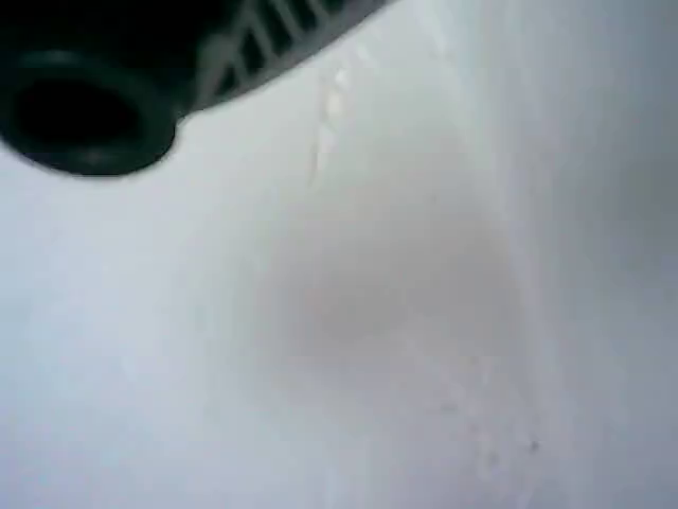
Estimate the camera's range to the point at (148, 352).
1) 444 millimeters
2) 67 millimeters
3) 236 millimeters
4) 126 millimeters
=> 3
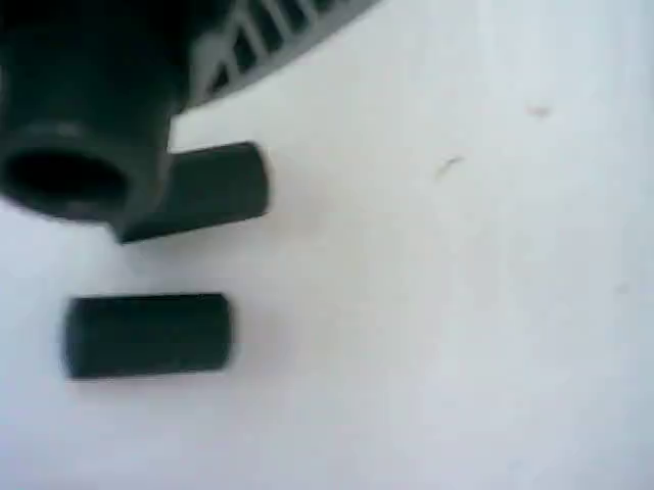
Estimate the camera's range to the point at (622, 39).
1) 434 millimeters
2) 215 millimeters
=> 2
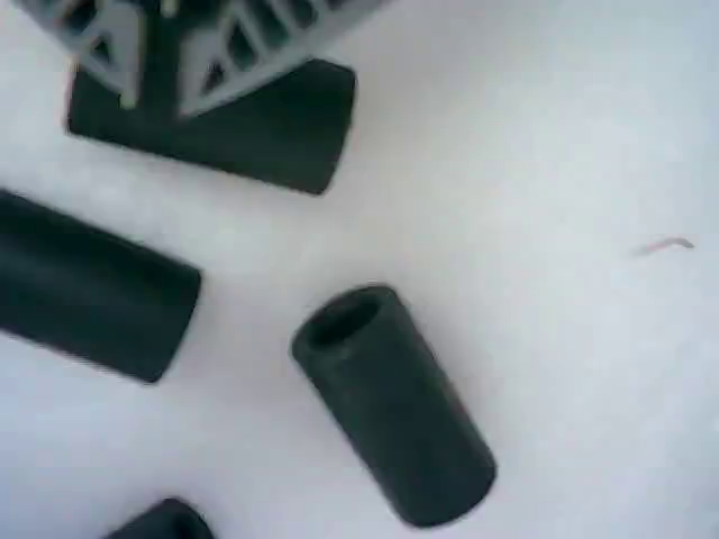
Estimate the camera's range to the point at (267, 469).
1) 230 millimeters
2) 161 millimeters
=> 2
